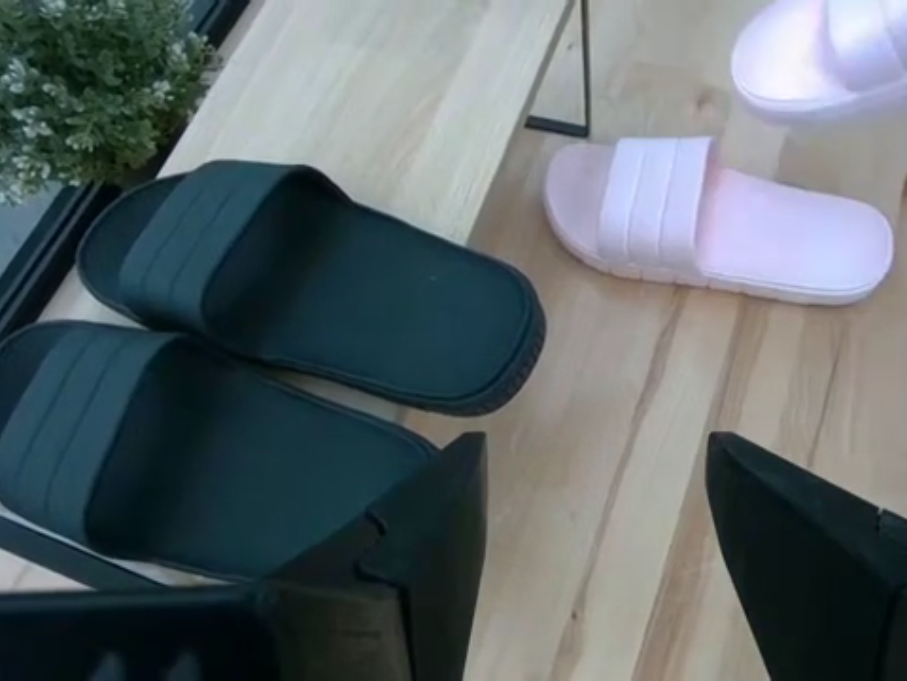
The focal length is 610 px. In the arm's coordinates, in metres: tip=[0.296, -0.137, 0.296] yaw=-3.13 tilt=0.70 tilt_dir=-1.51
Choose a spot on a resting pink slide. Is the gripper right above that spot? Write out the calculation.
Resting pink slide: at (717, 214)
Spot straight below the gripper: (580, 537)
Error right in the image: about 0.100 m
Error up in the image: about 0.214 m
Image right, in the arm's axes = (cos(yaw), sin(yaw)) = (cos(-3.13), sin(-3.13)) = (-1.000, -0.012)
Image up, in the arm's axes = (-sin(yaw), cos(yaw)) = (0.012, -1.000)
Move = error right * image right + error up * image up = 0.100 * (-1.000, -0.012) + 0.214 * (0.012, -1.000) = (-0.097, -0.215) m
New position = tip + move = (0.296, -0.137) + (-0.097, -0.215) = (0.199, -0.352) m
Length of the move = sqrt((-0.097)^2 + (-0.215)^2) = 0.236 m
Lined up (within 0.02 m)? 0.236 >= 0.02, so no
